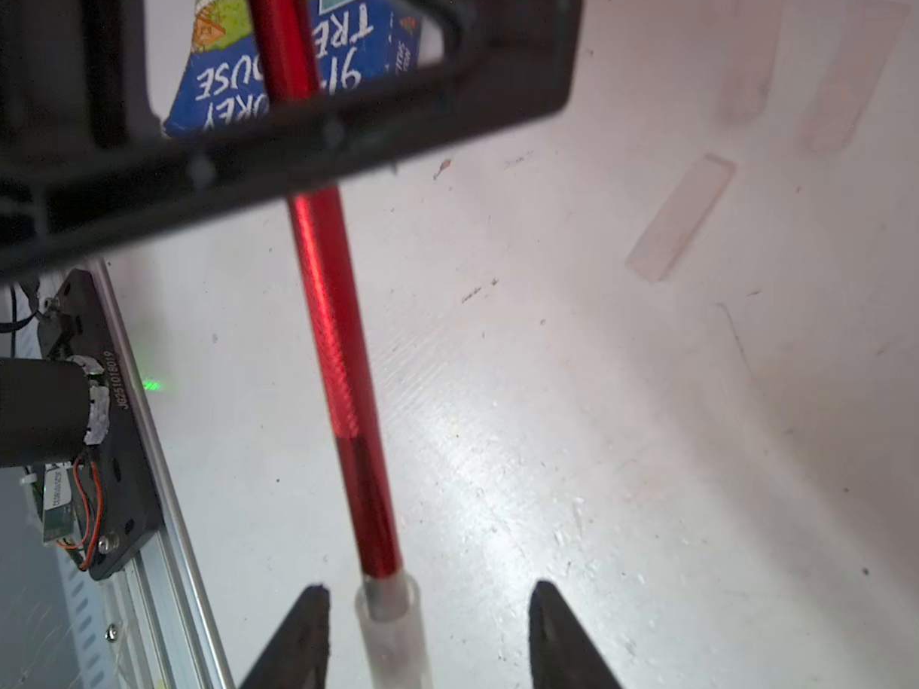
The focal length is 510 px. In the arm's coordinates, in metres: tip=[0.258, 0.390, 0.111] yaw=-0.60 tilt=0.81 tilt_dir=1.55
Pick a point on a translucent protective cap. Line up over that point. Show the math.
Translucent protective cap: at (388, 598)
Spot straight below the gripper: (434, 611)
Error right in the image ≈ -0.001 m
Error up in the image ≈ 0.005 m
Image right, in the arm's axes = (cos(yaw), sin(yaw)) = (cos(-0.60), sin(-0.60)) = (0.825, -0.565)
Image up, in the arm's axes = (-sin(yaw), cos(yaw)) = (0.565, 0.825)
Move = error right × image right + error up × image up = -0.001 × (0.825, -0.565) + 0.005 × (0.565, 0.825) = (0.002, 0.005) m
Target = tip + move = (0.258, 0.390) + (0.002, 0.005) = (0.260, 0.395) m
Length of the move = √(0.002² + 0.005²) = 0.005 m
Lined up already (within 0.02 m)? 0.005 < 0.02, so yes
